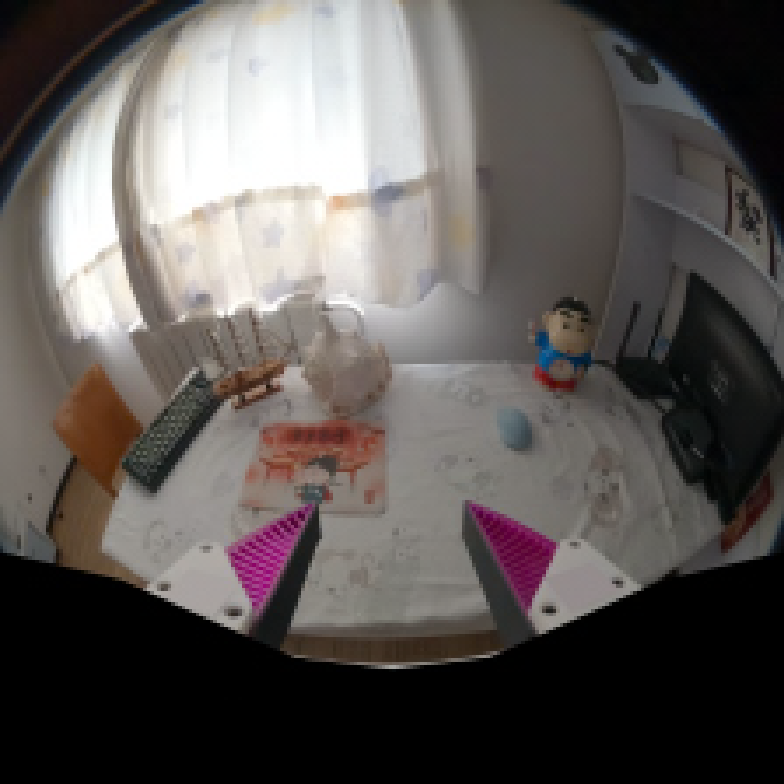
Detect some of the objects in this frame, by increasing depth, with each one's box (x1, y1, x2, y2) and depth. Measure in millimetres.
- cartoon boy figurine: [294, 455, 340, 504]; 514 mm
- red cartoon placemat: [238, 420, 385, 514]; 533 mm
- blue egg-shaped object: [497, 410, 532, 452]; 559 mm
- cartoon boy figurine: [528, 298, 595, 396]; 562 mm
- black keyboard: [122, 371, 224, 494]; 606 mm
- wooden model ship: [206, 312, 287, 410]; 623 mm

